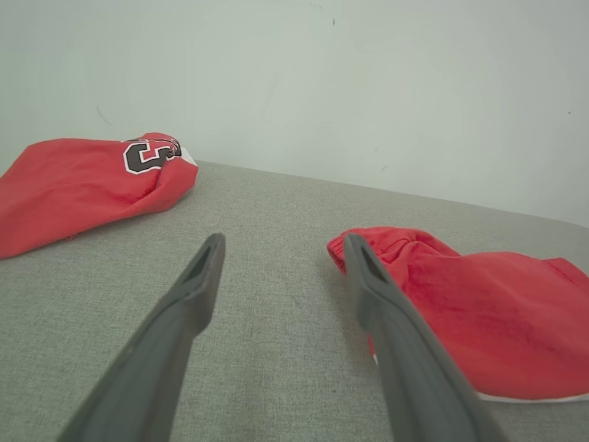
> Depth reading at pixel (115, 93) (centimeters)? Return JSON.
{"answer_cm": 51.4}
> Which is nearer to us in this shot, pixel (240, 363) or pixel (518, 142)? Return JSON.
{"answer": "pixel (240, 363)"}
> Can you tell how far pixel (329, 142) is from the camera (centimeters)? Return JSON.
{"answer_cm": 60.7}
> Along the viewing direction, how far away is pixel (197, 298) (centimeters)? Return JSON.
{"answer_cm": 7.8}
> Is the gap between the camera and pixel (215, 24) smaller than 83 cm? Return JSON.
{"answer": true}
